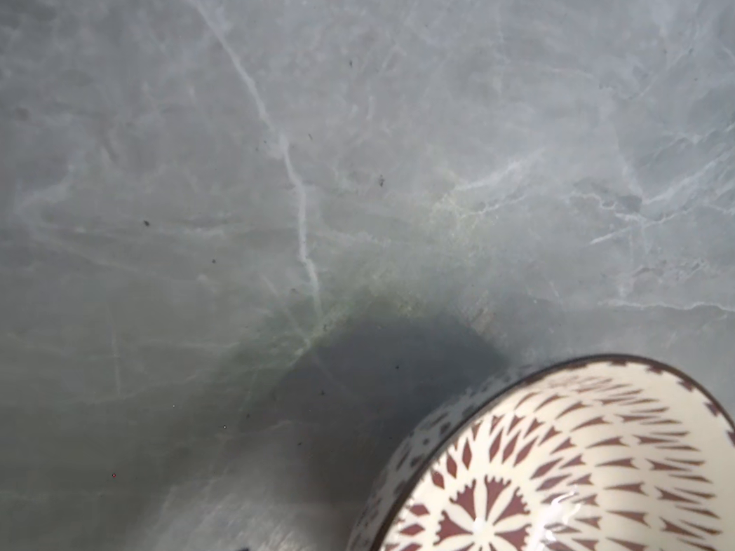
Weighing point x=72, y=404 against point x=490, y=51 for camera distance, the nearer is point x=72, y=404.
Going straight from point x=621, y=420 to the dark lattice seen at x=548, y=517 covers 4.1 centimetres.
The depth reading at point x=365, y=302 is 14.1 centimetres.
